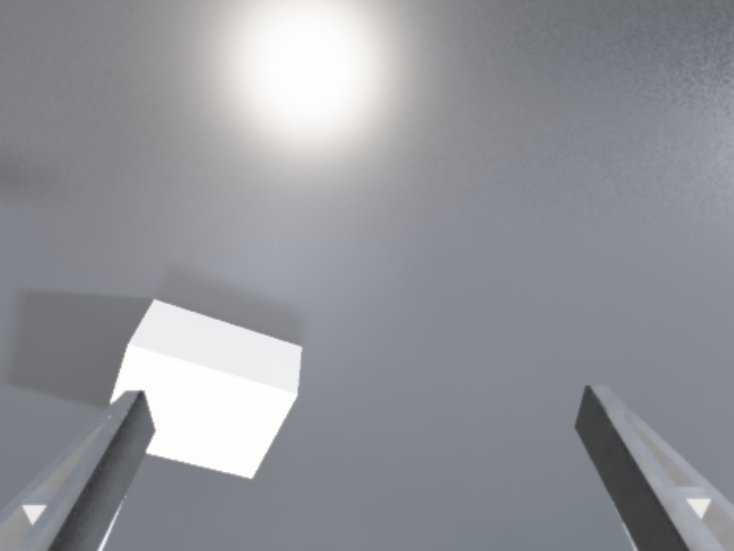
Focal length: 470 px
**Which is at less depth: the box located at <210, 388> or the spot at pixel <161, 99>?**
The spot at pixel <161, 99>

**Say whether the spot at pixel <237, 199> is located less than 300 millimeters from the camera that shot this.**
Yep

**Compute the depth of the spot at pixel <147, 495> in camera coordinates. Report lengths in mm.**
252 millimeters

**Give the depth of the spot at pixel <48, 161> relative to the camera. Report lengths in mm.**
157 millimeters

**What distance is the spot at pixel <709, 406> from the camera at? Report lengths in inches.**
9.5 inches

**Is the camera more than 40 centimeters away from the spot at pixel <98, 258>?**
Nope

